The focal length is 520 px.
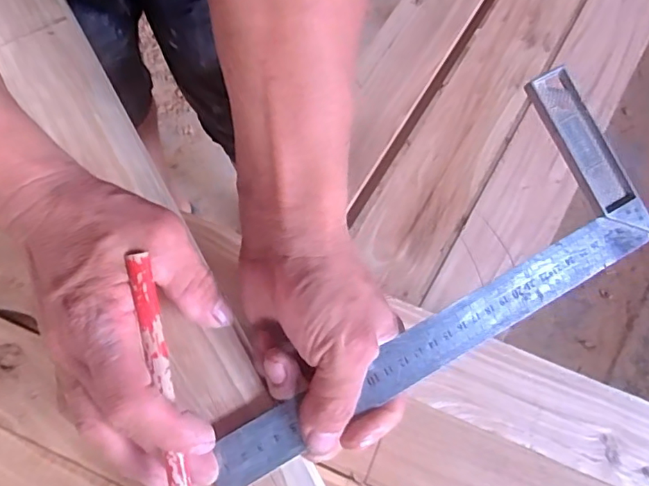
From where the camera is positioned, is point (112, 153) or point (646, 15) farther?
point (646, 15)

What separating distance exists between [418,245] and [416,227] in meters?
0.017

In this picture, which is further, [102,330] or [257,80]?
[257,80]

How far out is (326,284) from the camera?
25.6cm

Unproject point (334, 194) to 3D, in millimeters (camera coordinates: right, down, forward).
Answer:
(6, -26, 272)

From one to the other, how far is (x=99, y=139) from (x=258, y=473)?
23.4cm

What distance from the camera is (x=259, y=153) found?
0.271 metres

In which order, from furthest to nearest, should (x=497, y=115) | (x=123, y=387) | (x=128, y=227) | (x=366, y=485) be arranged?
(x=497, y=115), (x=366, y=485), (x=128, y=227), (x=123, y=387)

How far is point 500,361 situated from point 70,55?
14.48 inches

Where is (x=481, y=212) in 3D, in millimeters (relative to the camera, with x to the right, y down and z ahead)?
(133, -26, 433)

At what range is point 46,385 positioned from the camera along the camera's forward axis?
346 mm

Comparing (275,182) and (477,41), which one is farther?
(477,41)

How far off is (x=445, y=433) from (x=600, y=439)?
3.95 inches

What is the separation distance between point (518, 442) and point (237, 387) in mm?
183

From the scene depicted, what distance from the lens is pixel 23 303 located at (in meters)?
0.365

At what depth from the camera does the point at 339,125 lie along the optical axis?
0.271 m

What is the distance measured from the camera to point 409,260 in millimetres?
422

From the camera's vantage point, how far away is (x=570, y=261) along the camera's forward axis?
312 millimetres

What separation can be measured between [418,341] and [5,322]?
0.925 feet

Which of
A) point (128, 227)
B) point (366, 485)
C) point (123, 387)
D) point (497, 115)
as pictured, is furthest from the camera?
point (497, 115)

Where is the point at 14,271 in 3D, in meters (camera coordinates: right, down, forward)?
(-0.219, 0.020, 0.372)

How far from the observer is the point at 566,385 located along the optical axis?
33.7cm

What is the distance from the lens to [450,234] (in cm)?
42.8
